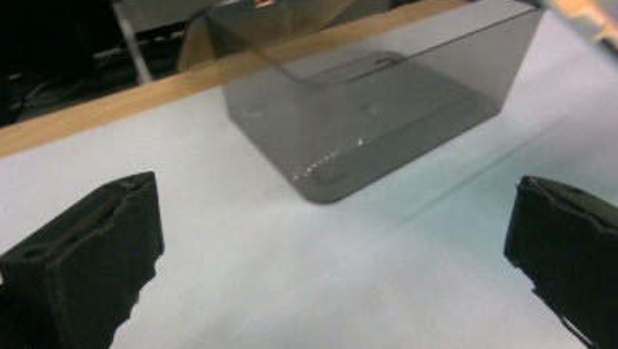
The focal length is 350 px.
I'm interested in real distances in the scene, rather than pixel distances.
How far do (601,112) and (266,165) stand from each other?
1.032ft

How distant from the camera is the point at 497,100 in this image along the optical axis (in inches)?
12.45

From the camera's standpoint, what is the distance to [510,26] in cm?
25.5

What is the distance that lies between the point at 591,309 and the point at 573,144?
301 mm

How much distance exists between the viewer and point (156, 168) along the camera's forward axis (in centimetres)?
29.1

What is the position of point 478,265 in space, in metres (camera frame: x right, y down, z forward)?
(0.104, 0.057, 0.219)

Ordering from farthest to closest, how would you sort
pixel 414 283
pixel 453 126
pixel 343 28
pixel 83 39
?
pixel 83 39 > pixel 343 28 > pixel 453 126 > pixel 414 283

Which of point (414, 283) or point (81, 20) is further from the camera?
point (81, 20)

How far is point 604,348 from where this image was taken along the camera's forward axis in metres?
0.058

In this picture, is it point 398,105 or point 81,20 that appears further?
point 81,20

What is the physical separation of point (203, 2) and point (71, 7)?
523mm

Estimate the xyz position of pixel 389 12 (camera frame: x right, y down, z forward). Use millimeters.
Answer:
(92, -188, 406)

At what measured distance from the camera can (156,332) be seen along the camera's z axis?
193 millimetres

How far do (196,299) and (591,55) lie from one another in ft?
1.612

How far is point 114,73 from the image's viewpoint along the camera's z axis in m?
1.770

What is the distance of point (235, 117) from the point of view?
1.050 ft

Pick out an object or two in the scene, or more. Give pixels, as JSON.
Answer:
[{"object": "smoky clear box", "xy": [363, 102]}]

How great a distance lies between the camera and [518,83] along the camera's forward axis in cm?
37.3
